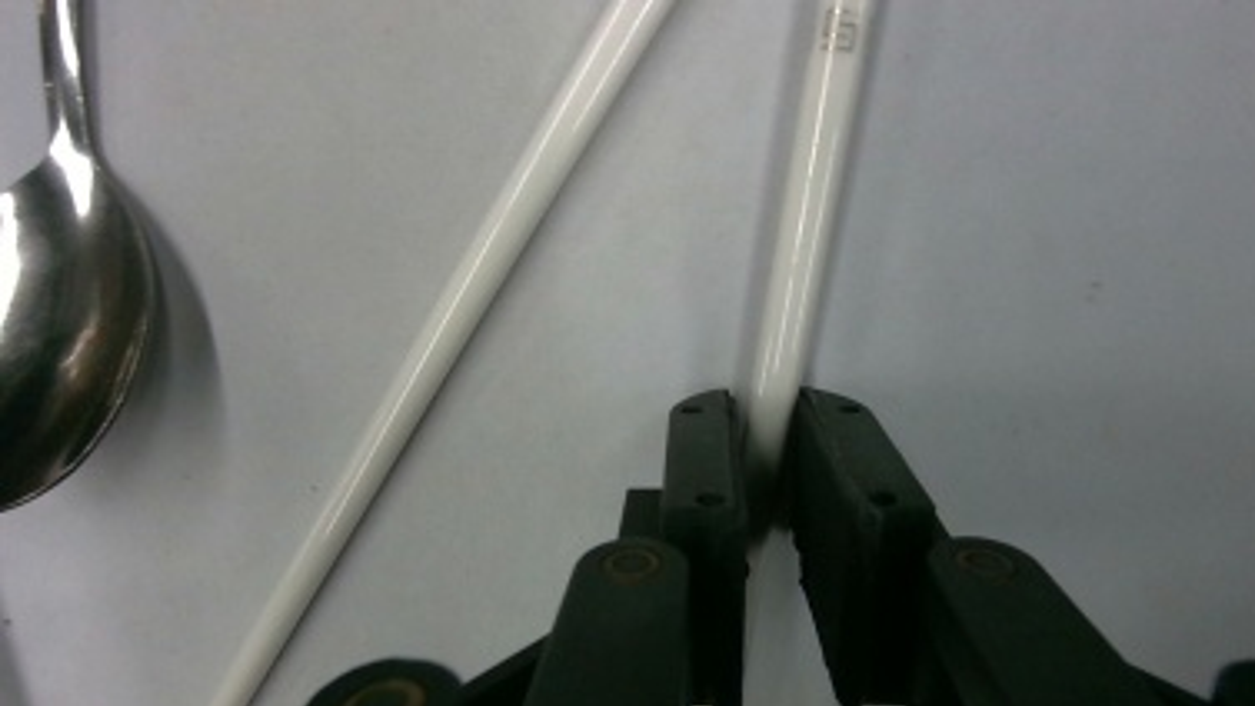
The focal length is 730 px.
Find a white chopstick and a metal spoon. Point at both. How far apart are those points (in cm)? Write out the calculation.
White chopstick: at (810, 214), depth ≈ 10.3 cm
Metal spoon: at (58, 284), depth ≈ 9.9 cm
Offset in the image plane ≈ 10.5 cm
Depth offset = 10.3 - 9.9 = 0.4 cm
Distance = sqrt(offset in the image plane^2 + depth offset^2) = sqrt(10.5^2 + 0.4^2) = 10.5 cm
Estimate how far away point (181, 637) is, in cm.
12.3
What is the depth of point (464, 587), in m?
0.12
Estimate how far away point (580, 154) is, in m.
0.10
